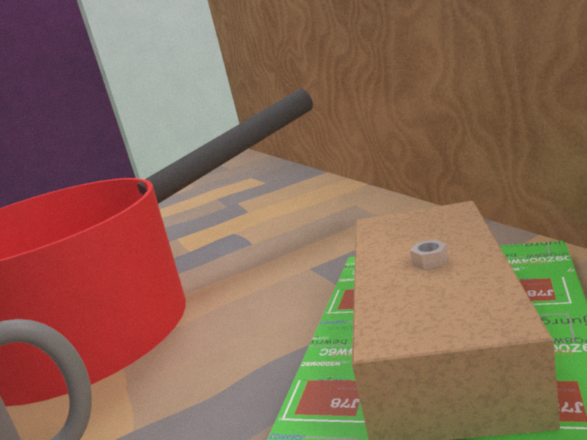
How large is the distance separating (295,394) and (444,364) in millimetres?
91

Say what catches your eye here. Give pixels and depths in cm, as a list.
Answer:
- box [446,334]: 21.9 cm
- nut [429,254]: 27.1 cm

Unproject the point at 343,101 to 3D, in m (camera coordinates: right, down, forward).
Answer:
(0.054, -0.129, 0.597)

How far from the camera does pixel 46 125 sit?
10.291ft

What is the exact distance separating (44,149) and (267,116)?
3057 mm

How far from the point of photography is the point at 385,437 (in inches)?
8.94

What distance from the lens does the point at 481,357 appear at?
208mm

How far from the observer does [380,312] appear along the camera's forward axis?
0.246m

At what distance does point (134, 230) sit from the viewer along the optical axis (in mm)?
359

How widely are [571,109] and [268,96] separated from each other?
0.503 m

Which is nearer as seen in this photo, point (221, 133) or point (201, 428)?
point (201, 428)

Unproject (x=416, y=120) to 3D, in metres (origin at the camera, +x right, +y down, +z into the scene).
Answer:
(0.110, -0.089, 0.490)

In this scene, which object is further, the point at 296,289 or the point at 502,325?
the point at 296,289

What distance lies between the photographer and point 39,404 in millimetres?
339

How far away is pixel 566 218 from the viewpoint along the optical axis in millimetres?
375

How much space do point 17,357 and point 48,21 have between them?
10.309ft

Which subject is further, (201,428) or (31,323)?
(201,428)

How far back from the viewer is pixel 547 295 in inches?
12.09
